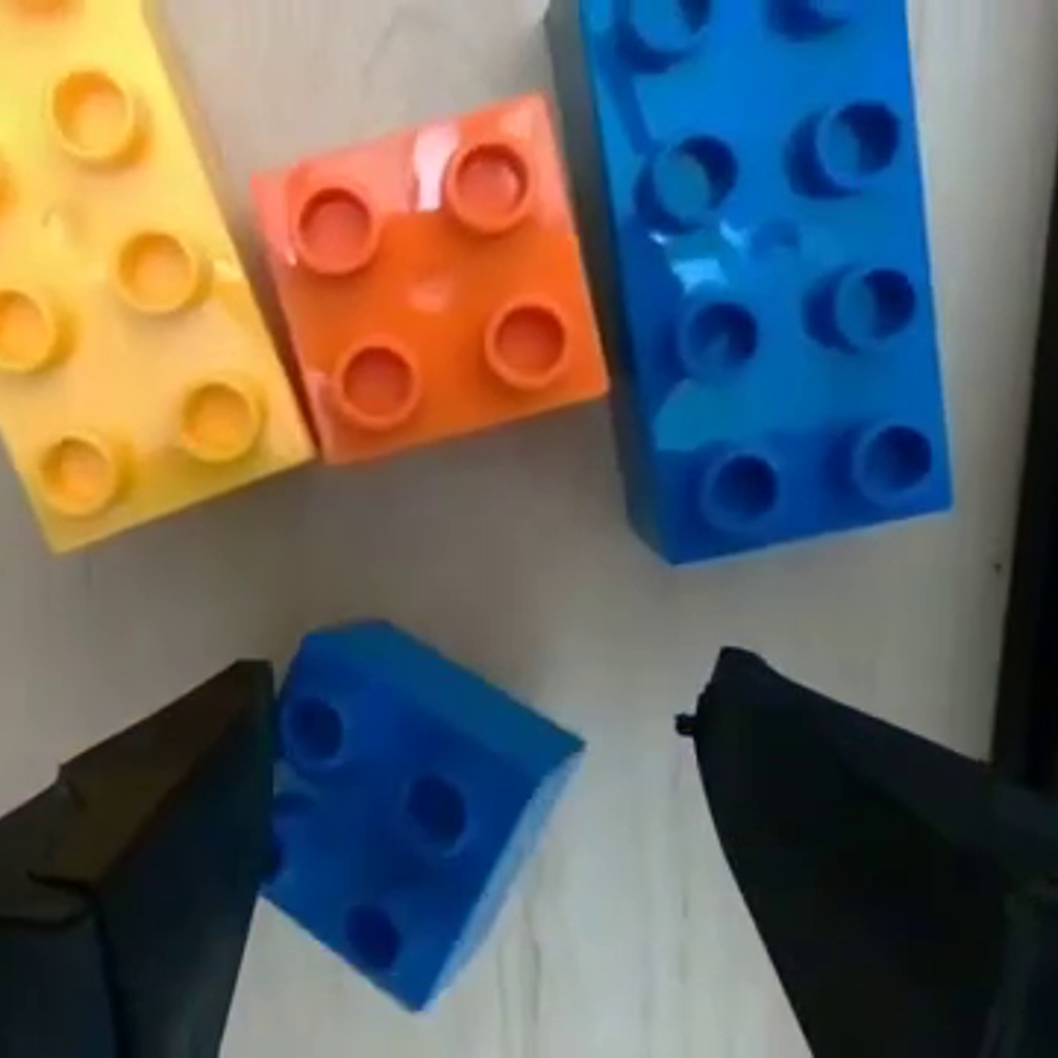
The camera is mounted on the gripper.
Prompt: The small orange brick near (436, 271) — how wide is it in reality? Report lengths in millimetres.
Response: 30mm.

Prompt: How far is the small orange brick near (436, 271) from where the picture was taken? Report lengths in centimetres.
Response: 9.5cm.

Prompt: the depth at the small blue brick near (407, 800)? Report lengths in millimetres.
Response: 103mm.

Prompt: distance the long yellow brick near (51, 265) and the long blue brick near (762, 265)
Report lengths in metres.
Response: 0.071m.

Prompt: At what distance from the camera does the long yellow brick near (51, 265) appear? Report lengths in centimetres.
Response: 9.5cm.

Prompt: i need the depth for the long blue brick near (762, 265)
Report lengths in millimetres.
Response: 94mm.

